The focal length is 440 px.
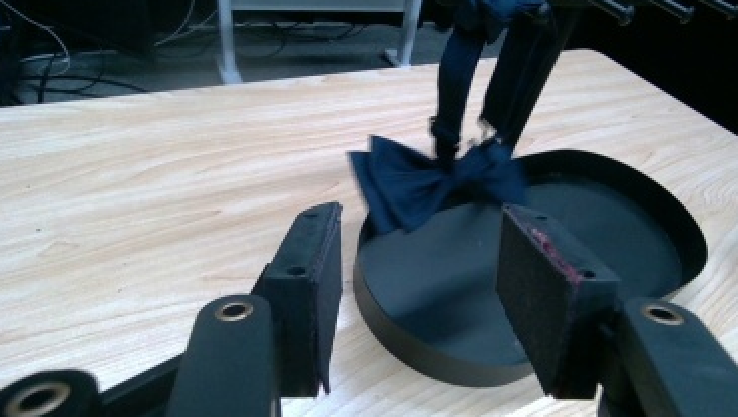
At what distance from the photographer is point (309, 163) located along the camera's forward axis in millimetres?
383

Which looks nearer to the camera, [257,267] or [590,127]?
[257,267]

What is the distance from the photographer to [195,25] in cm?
181.3

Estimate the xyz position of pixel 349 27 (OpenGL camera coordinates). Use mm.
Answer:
(-93, 893, -2155)

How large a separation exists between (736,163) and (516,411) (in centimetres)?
45.7

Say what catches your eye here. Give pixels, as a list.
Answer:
- dark navy bow tie (436, 181)

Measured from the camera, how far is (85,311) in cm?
25.8

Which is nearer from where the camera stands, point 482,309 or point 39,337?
point 39,337

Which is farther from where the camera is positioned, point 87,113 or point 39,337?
point 87,113

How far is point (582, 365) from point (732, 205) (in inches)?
19.39

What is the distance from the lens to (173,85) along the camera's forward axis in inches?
62.49

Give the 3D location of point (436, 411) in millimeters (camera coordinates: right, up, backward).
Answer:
(38, -116, -244)

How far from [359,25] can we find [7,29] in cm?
138.2

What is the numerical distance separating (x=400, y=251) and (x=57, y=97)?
157.9cm

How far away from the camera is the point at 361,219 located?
0.344m

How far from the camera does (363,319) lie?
0.918 feet

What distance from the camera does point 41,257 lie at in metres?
0.279

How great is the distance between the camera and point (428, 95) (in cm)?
50.1
